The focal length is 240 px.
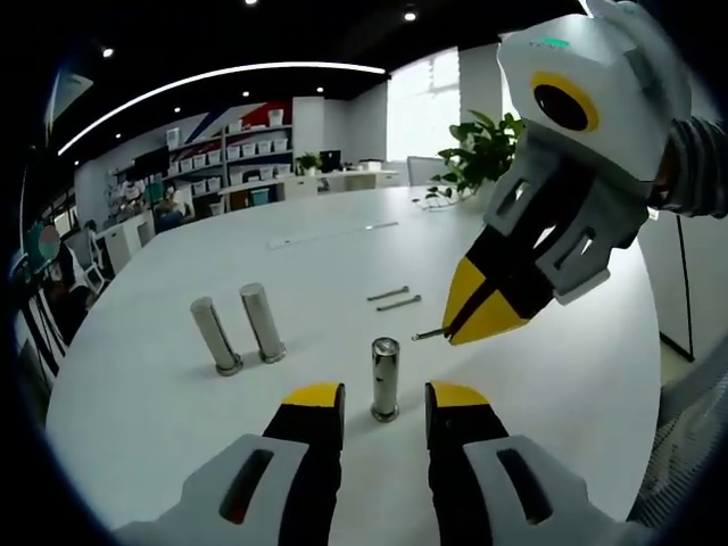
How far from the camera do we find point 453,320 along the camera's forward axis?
0.437 feet

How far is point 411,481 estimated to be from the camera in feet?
0.320

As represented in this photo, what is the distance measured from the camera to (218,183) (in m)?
3.753

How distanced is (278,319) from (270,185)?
467.2cm

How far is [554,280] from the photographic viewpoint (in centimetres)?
8.9

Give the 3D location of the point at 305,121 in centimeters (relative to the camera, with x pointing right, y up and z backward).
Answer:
(-162.1, 341.6, -425.1)

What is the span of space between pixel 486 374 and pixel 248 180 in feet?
16.747

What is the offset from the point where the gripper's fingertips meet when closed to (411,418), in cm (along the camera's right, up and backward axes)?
(1.7, -3.2, -2.2)

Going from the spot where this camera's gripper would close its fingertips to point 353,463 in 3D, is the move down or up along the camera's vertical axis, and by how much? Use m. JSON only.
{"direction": "down", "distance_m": 0.048}

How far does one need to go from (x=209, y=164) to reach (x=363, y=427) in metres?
5.258

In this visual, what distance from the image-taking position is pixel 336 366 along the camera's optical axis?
7.03 inches

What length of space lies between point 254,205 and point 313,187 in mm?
2135

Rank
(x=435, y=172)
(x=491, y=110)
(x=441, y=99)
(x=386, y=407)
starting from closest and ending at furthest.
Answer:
(x=386, y=407), (x=435, y=172), (x=491, y=110), (x=441, y=99)

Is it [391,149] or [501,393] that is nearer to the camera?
[501,393]

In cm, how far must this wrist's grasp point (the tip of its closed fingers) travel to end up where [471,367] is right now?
9.2

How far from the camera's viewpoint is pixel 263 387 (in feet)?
0.506

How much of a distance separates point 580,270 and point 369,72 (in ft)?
17.284

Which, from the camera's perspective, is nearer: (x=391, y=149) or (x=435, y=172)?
(x=435, y=172)

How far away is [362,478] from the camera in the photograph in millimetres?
100

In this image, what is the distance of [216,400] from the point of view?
134 millimetres

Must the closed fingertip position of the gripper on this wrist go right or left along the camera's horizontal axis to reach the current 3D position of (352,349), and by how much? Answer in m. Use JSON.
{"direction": "left", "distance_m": 0.027}

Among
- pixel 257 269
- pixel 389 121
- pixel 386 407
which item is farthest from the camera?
pixel 389 121

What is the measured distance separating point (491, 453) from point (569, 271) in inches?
3.20

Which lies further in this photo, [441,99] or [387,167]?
[387,167]

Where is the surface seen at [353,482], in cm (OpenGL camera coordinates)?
(-1.5, -11.2, -9.7)

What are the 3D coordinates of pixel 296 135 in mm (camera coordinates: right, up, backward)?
(-1783, 3036, -4271)

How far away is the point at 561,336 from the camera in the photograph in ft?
0.641
